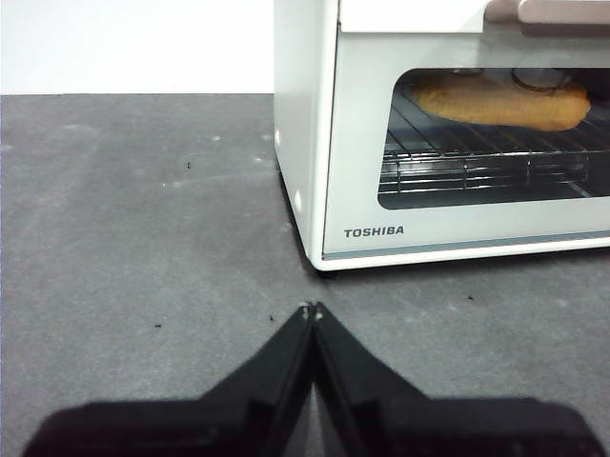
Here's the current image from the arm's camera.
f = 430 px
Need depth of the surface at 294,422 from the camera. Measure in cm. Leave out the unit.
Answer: 9.0
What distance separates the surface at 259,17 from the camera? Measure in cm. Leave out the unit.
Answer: 62.4
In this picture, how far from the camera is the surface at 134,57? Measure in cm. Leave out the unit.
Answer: 62.1
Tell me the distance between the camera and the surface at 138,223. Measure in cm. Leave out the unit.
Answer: 36.3
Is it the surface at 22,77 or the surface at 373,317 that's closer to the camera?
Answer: surface at 373,317
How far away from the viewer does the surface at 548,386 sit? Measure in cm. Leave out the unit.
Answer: 24.6
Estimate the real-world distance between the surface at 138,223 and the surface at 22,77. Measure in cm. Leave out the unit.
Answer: 41.5
